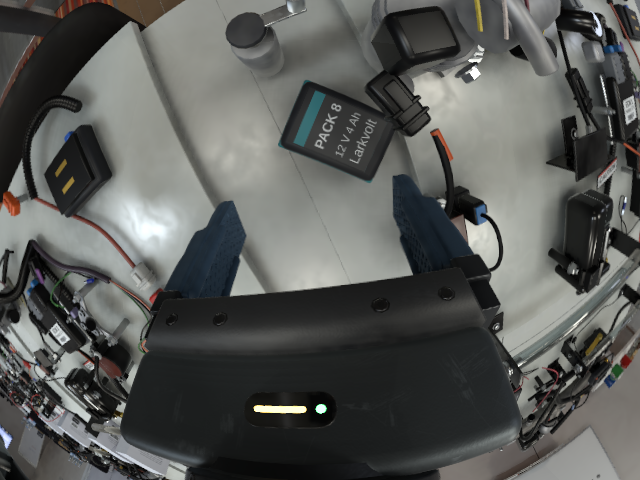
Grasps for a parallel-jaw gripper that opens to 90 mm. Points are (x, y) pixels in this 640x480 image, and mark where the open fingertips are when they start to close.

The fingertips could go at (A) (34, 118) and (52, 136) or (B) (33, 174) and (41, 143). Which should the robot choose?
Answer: A

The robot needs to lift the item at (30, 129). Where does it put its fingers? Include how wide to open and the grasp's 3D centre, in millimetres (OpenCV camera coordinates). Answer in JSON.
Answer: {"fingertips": [[65, 125], [80, 78]], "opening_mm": 61, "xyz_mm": [-290, -162, 165]}

